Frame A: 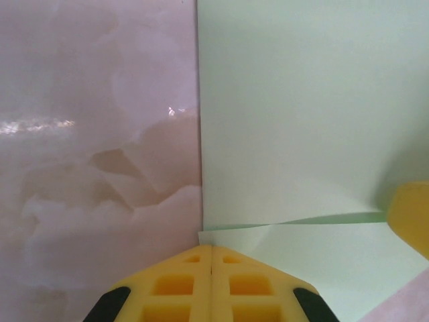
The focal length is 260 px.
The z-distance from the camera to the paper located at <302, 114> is 97mm.
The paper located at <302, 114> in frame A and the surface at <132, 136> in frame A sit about 61mm from each other.
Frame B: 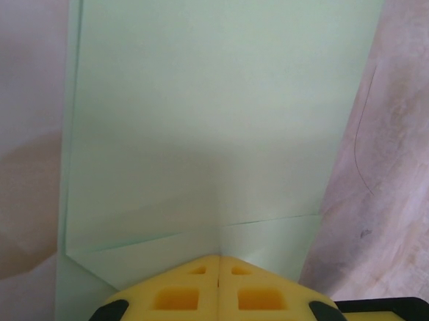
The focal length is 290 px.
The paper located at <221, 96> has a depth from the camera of 75mm.
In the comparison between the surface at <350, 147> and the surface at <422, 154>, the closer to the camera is the surface at <350, 147>.
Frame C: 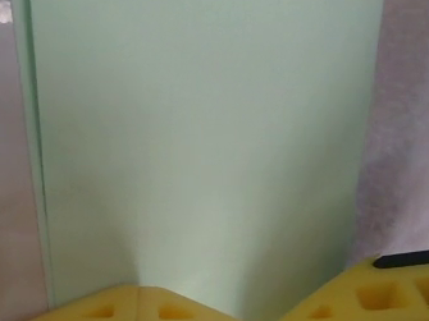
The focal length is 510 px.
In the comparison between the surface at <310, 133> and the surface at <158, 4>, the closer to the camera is the surface at <158, 4>.
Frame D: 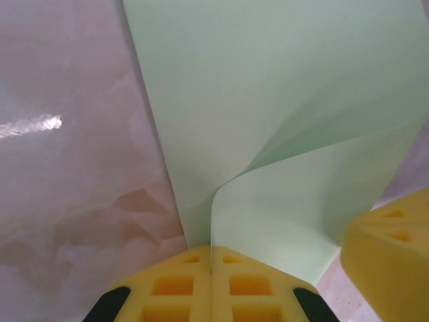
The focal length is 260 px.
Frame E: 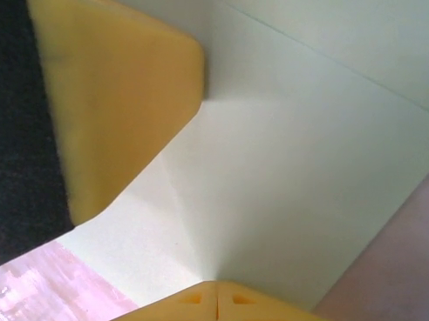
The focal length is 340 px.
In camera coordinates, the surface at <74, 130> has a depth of 45mm.
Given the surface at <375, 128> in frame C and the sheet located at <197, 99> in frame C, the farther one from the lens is the surface at <375, 128> in frame C.
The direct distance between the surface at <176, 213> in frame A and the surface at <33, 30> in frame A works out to 65mm.
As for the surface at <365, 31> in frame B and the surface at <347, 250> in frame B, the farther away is the surface at <347, 250> in frame B.
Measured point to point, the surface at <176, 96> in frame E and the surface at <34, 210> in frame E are 34mm apart.
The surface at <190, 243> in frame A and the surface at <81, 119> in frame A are 53mm apart.
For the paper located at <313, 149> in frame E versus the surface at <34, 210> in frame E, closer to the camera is the surface at <34, 210> in frame E.
